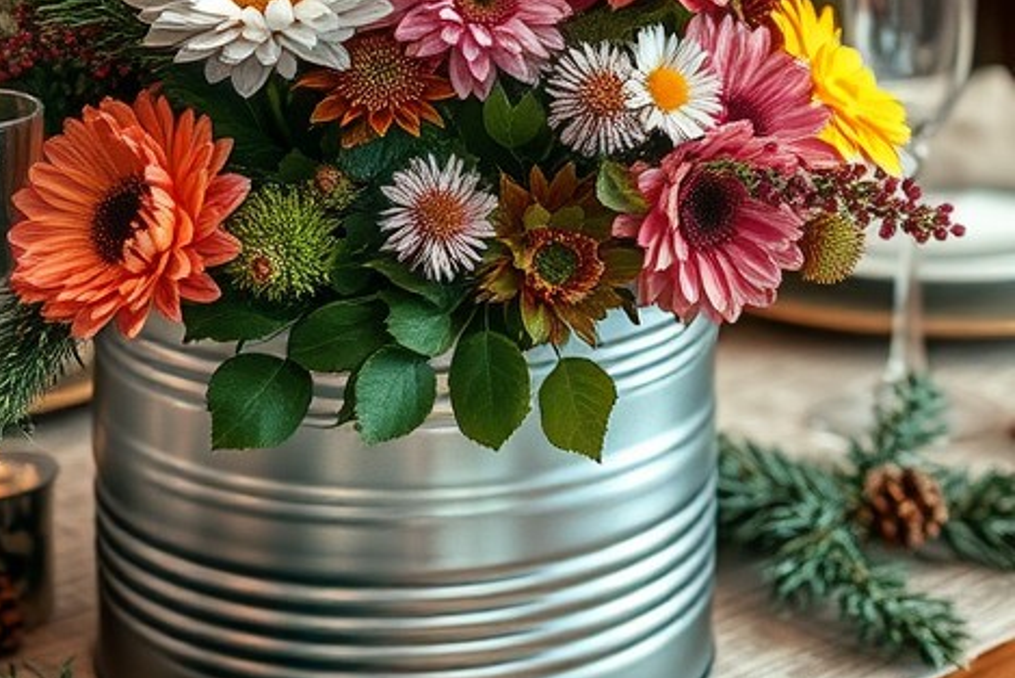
Give me the range from the camera to the ribbed metal container near (x=414, y=566). Give it in mm.
1080 mm.
For this image, determine the depth of the spot at (x=5, y=308). Give it in mm.
1056 mm.
Depth of the spot at (x=356, y=27) from the viewer, in mm?
1031 mm.
What's the range from the camera to the spot at (x=665, y=161), in mm?
1035 mm.
What's the length of the vector from the spot at (x=262, y=219) to the ribbed metal container near (x=414, y=566), in mm?
115 mm.
What's the camera's distance to the spot at (x=262, y=219), in mm?
1045 mm.
